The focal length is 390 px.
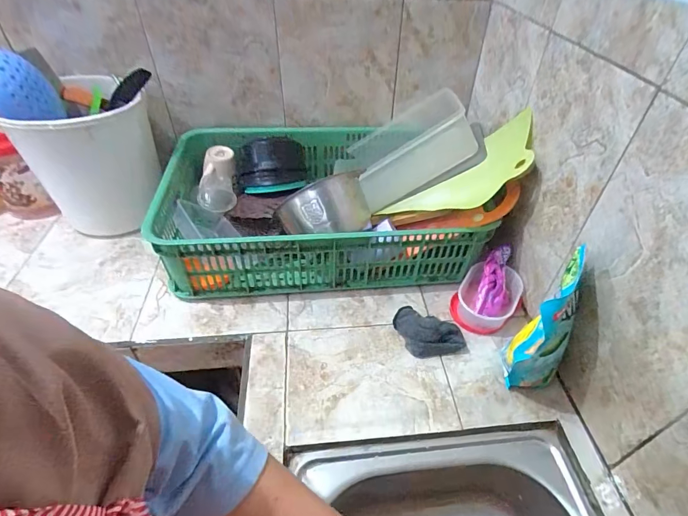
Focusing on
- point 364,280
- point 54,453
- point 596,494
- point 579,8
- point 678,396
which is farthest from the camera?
point 364,280

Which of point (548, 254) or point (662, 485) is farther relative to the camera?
point (548, 254)

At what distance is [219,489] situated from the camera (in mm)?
325

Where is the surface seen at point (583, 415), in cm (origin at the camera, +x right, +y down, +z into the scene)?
(35.0, 23.1, 53.9)

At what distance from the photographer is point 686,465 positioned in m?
0.377

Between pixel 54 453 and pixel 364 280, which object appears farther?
pixel 364 280

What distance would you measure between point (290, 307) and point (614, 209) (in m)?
0.508

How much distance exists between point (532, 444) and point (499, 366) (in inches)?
4.61

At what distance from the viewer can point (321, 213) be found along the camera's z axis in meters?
0.643

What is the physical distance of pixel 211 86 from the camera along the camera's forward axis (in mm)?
841

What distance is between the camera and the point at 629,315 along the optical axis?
448 mm

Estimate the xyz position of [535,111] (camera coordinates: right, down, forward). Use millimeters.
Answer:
(319, -243, 634)

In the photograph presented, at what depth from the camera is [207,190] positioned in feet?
2.665

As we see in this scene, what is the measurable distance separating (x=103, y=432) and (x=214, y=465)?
11.9cm

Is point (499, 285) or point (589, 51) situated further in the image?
point (499, 285)

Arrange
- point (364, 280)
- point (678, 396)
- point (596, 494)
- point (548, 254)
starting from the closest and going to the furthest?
point (678, 396)
point (596, 494)
point (548, 254)
point (364, 280)

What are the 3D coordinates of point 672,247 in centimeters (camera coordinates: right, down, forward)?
(34.7, -1.1, 39.0)

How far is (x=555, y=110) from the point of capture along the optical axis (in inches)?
23.15

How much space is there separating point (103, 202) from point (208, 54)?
361mm

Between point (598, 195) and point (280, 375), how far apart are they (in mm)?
518

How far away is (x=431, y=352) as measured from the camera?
0.622 metres

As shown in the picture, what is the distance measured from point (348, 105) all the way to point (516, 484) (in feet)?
2.637

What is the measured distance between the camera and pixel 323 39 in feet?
2.568
